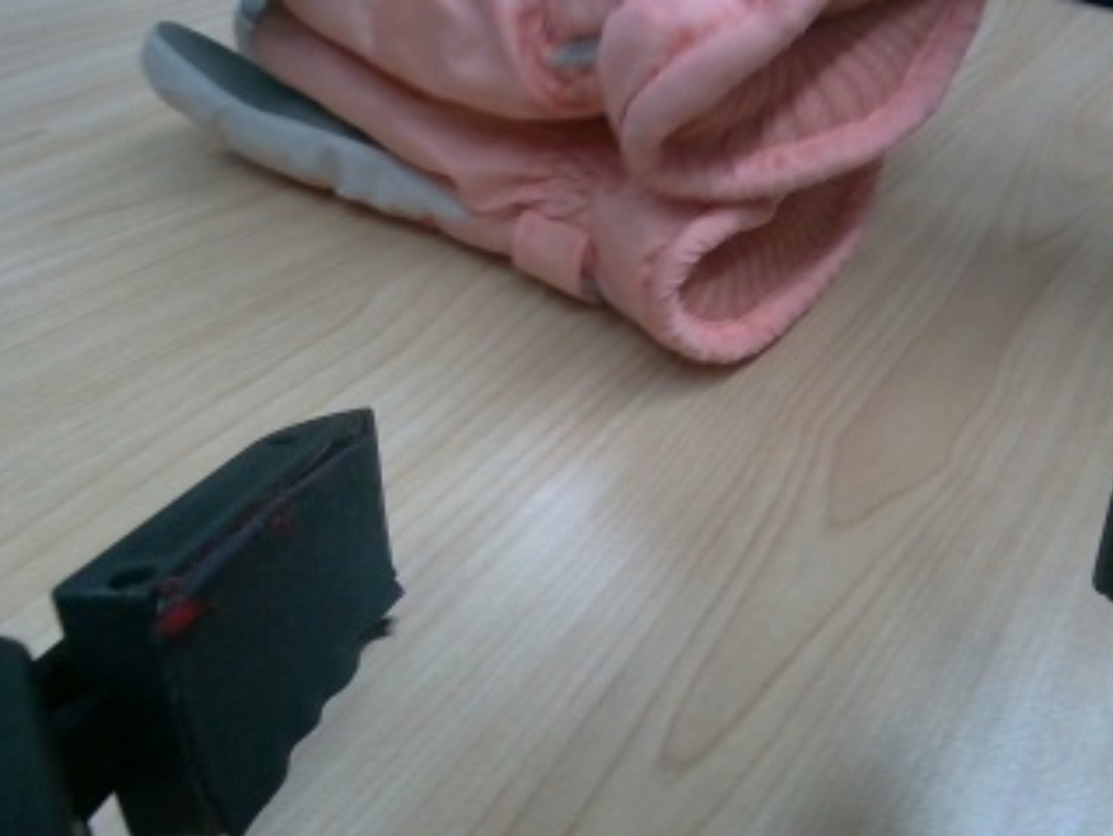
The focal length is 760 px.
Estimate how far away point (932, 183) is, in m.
0.254
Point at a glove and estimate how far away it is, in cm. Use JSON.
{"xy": [572, 208], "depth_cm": 18.5}
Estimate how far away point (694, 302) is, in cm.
17.8
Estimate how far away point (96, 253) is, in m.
0.205
